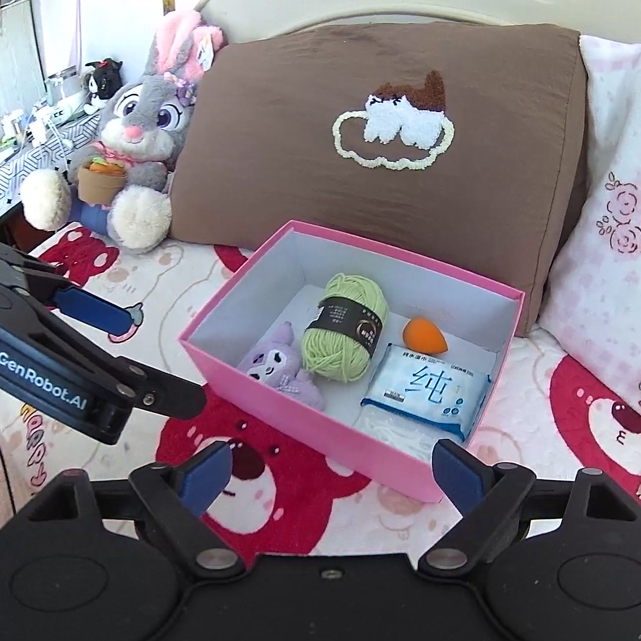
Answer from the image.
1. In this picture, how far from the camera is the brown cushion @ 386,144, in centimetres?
About 38.0 cm.
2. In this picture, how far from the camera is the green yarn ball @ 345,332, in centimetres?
About 39.8 cm.
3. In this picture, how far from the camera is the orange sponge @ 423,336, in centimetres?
About 42.9 cm.
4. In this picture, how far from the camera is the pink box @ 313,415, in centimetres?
About 31.4 cm.
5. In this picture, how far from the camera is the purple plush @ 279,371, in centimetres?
About 41.6 cm.
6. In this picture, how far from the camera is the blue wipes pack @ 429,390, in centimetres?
About 40.2 cm.
